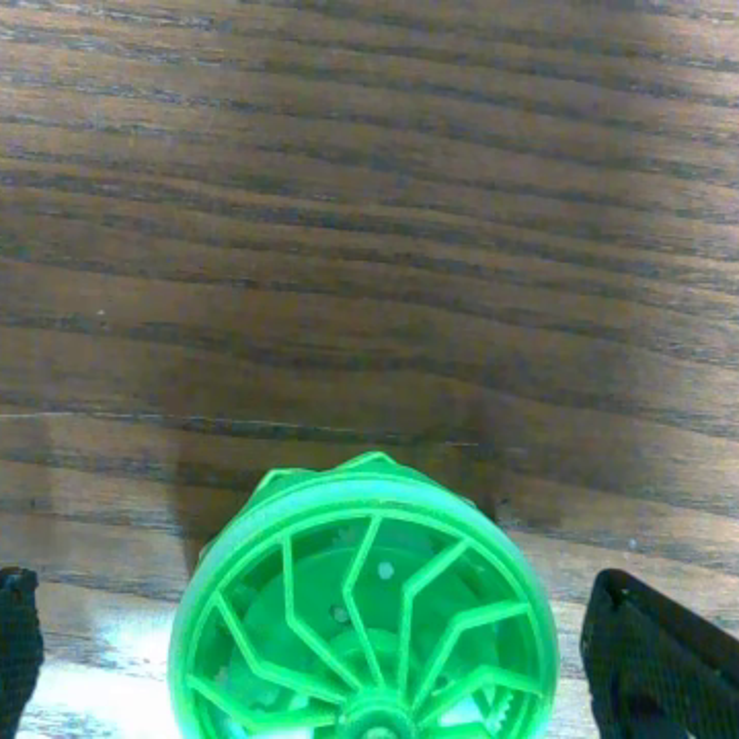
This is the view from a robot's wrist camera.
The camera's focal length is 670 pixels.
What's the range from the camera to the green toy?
3.1in
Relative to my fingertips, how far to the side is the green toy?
right by 0.3in
